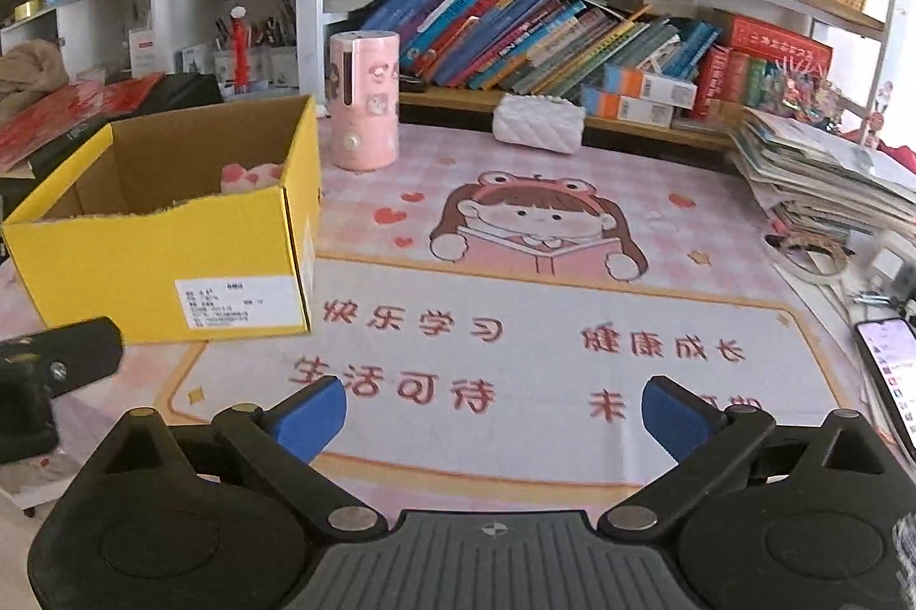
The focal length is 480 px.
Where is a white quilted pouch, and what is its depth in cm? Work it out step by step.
Position in the image: (539, 124)
Edges: (492, 113), (583, 130)
Size in the image = √((583 - 492)² + (130 - 113)²) = 93 px
Real size ≈ 12.6 cm
Distance from the camera = focal length · real size / size in the image = 480 · 12.6 / 93 = 65.0 cm
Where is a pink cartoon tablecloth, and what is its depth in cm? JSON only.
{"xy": [541, 329], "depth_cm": 35.3}
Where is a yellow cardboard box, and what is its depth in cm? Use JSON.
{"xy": [159, 265], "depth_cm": 25.7}
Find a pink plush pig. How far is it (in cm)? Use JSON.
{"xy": [252, 176], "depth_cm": 36.7}
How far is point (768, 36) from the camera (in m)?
0.64
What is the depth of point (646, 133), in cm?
68.9
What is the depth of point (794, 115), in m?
0.64
